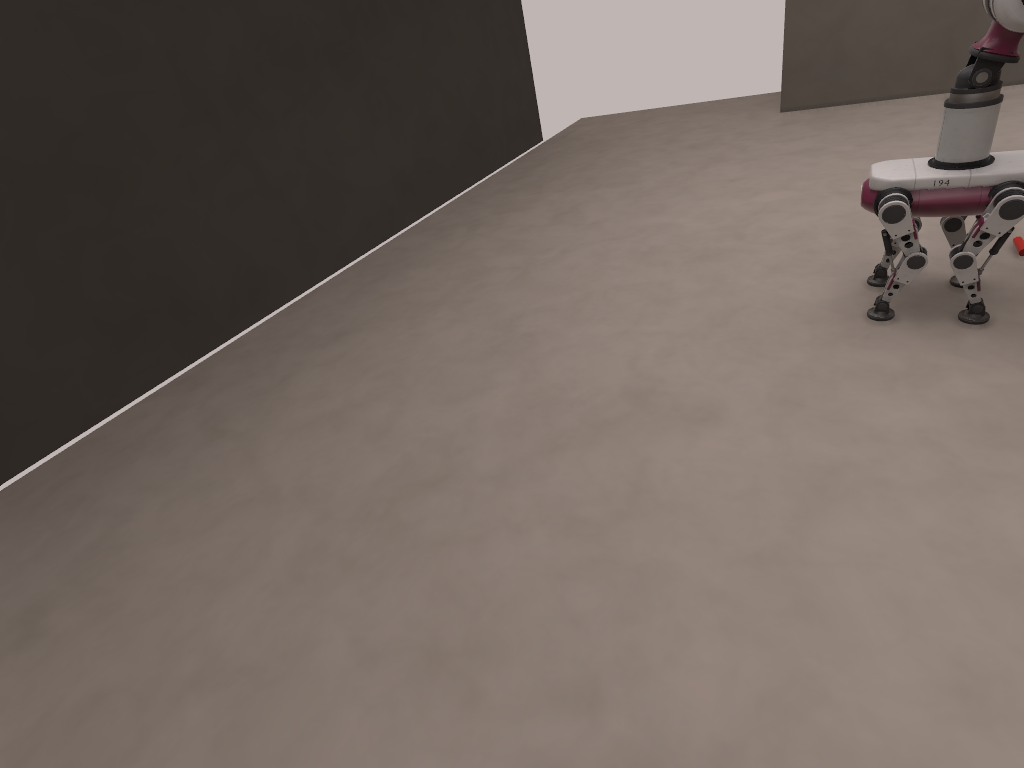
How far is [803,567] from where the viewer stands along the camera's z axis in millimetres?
1478

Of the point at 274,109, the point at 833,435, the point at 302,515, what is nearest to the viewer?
the point at 833,435

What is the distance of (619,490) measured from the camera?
1835 millimetres

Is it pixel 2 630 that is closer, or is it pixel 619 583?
pixel 619 583

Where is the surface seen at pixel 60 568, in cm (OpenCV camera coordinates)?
(-161.7, 66.1, 205.5)

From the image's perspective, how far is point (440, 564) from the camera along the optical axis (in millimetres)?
1724

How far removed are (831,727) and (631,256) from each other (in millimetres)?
2695

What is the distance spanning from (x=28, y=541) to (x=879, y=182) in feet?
11.60

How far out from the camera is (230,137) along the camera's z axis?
136.08 inches

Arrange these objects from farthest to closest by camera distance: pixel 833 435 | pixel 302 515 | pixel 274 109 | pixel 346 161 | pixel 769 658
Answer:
1. pixel 346 161
2. pixel 274 109
3. pixel 302 515
4. pixel 833 435
5. pixel 769 658

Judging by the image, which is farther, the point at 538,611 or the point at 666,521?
the point at 666,521

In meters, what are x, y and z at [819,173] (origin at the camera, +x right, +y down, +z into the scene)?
(2.152, -1.473, 4.015)

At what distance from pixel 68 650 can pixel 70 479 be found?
3.622ft

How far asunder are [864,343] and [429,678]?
1.99 metres

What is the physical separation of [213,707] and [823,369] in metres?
2.23

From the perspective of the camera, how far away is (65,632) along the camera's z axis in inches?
70.55

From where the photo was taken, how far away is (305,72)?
3.89 meters

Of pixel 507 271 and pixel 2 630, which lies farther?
pixel 507 271

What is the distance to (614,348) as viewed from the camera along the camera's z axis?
8.454 feet

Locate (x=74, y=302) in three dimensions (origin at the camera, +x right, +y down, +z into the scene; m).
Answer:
(-2.151, -0.401, 2.821)

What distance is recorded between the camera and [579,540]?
5.565ft

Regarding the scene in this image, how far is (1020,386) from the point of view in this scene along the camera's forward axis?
1.87 m

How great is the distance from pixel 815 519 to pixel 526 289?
2104mm
